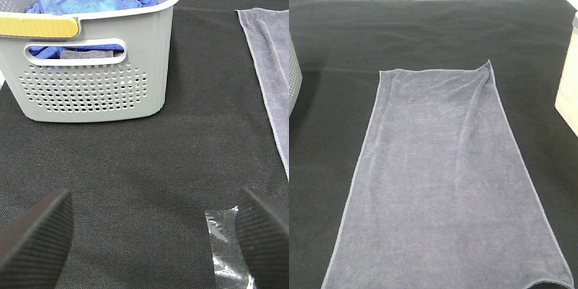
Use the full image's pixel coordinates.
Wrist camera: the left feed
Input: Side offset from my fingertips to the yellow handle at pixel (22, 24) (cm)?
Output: Close to 13.5 centimetres to the left.
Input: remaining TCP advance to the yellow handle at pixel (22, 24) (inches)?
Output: 9.3 inches ahead.
